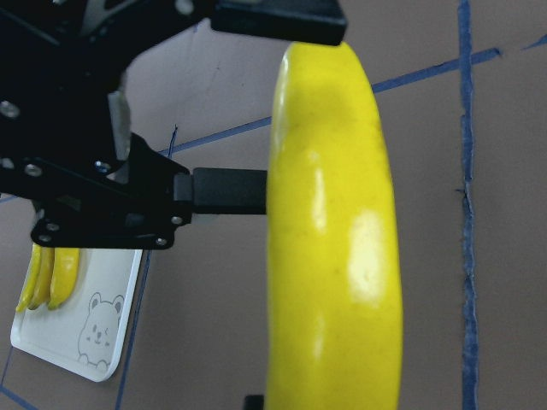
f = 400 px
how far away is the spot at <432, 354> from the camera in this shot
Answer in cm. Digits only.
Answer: 27.0
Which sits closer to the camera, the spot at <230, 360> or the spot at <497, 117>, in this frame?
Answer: spot at <497, 117>
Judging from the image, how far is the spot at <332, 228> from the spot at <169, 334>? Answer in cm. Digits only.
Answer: 40.1
